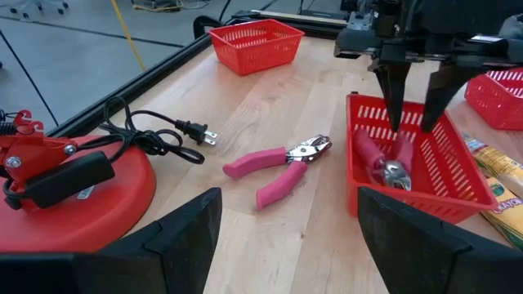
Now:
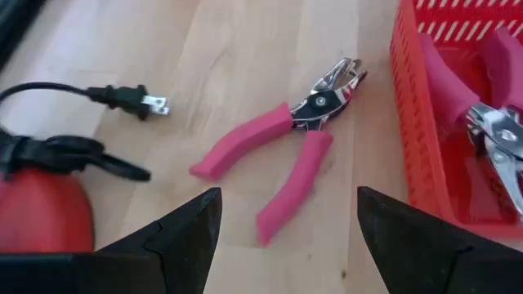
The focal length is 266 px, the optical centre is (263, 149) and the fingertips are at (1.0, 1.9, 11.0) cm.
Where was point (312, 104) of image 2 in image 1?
[298, 150]
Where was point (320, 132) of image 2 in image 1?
[300, 162]
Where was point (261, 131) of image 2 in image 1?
[267, 155]
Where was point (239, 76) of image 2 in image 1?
[259, 135]
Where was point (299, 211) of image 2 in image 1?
[281, 202]
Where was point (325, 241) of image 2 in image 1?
[294, 218]
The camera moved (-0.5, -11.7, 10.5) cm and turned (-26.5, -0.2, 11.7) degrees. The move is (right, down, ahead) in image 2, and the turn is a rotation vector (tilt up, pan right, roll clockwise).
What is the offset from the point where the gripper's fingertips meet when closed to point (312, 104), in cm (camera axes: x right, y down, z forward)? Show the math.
Same point in image 1: (298, 150)
Lens distortion: small
Corrected for the turn = (298, 150) rotated by (26.5, 0.2, -11.7) degrees = (289, 10)
Shift in y = 10 - 104 = -94 px
Pixels from centre = 10 - 149 = -139 px
Depth = (focal length * move down - pixels from centre * move ahead) / shift = (266 * (-11.7) - (-139) * 10.5) / (-94) = (-3112.2 - (-1459.5)) / (-94) = -1652.7 / (-94) = 17.6 cm
Right of the camera = (x - centre x) * depth / focal length = (312 - 263) * 17.6 / 266 = 3.2 cm
Down from the camera = (y - centre y) * depth / focal length = (104 - 149) * 17.6 / 266 = -3.0 cm
From the fingertips = (right, down, depth) - fingertips = (3.2, -3.0, 17.6) - (1.0, 1.9, 11.0) = (2.2, -4.9, 6.6) cm
Between the fingers? no
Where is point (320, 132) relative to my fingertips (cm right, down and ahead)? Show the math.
Same point in image 1: (300, 162)
Lens distortion: small
Corrected for the turn = (300, 162) rotated by (26.5, 0.2, -11.7) degrees = (293, 24)
Shift in y = 24 - 132 = -108 px
Pixels from centre = 24 - 149 = -125 px
Depth = (focal length * move down - pixels from centre * move ahead) / shift = (266 * (-11.7) - (-125) * 10.5) / (-108) = (-3112.2 - (-1312.5)) / (-108) = -1799.7 / (-108) = 16.7 cm
Right of the camera = (x - centre x) * depth / focal length = (320 - 263) * 16.7 / 266 = 3.6 cm
Down from the camera = (y - centre y) * depth / focal length = (132 - 149) * 16.7 / 266 = -1.1 cm
From the fingertips = (right, down, depth) - fingertips = (3.6, -1.1, 16.7) - (1.0, 1.9, 11.0) = (2.6, -3.0, 5.7) cm
Between the fingers? no
